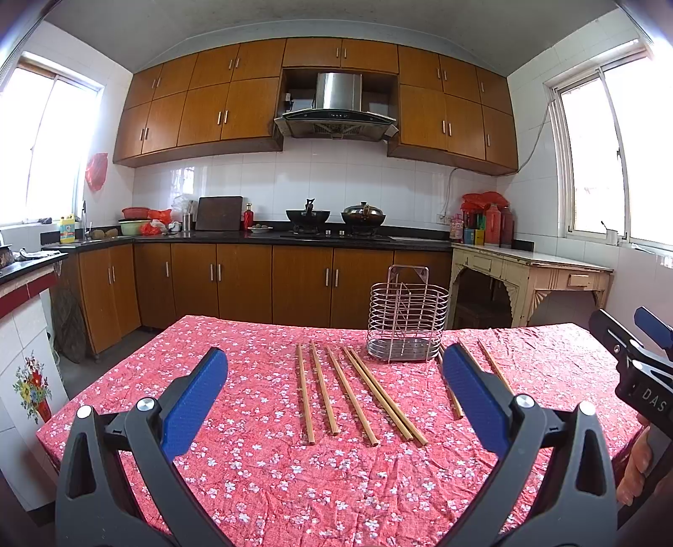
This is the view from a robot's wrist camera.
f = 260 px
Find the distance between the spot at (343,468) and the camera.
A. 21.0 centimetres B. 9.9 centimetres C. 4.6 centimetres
A.
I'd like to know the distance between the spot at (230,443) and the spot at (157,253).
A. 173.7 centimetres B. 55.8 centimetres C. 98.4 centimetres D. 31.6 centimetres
A.
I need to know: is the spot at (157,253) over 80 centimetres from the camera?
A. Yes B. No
A.
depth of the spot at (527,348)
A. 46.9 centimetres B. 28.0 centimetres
A.
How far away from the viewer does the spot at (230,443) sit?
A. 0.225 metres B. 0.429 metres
A.
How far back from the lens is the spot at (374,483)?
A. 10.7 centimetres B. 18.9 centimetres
B.
